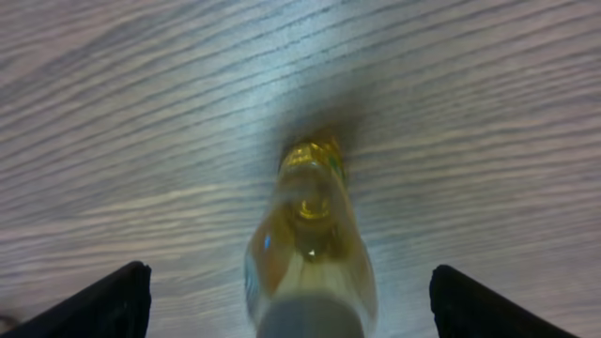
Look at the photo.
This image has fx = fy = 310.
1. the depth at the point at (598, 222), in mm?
around 216 millimetres
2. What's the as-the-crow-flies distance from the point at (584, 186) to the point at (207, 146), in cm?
around 26.5 centimetres
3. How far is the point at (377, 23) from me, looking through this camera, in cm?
around 18.9 centimetres
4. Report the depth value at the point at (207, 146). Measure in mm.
around 217 millimetres
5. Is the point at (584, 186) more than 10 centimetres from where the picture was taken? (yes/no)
yes
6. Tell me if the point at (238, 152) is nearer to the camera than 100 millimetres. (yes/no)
no
